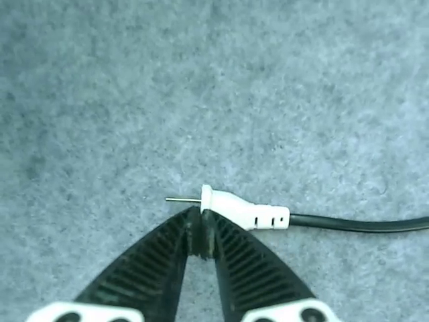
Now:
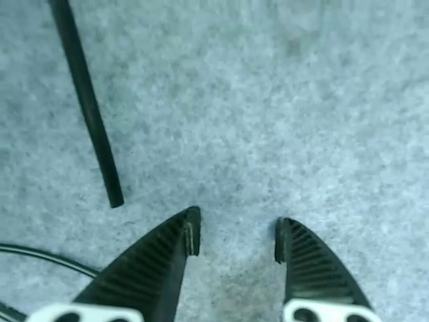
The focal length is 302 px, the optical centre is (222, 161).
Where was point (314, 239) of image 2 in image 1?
on the gripper
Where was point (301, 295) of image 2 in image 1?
on the gripper
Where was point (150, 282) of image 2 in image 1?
on the gripper
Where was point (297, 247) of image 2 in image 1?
on the gripper
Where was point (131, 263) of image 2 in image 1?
on the gripper
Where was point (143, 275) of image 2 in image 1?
on the gripper
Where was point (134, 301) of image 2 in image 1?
on the gripper
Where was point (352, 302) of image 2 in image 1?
on the gripper
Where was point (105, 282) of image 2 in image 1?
on the gripper
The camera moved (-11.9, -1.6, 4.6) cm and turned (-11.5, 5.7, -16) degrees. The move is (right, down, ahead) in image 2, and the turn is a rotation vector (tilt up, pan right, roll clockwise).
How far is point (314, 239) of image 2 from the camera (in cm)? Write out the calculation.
In image 1: it moves with the camera, so can't triangulate
Depth ≈ 10.6 cm
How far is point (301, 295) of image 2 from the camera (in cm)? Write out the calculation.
In image 1: it moves with the camera, so can't triangulate
Depth ≈ 8.3 cm
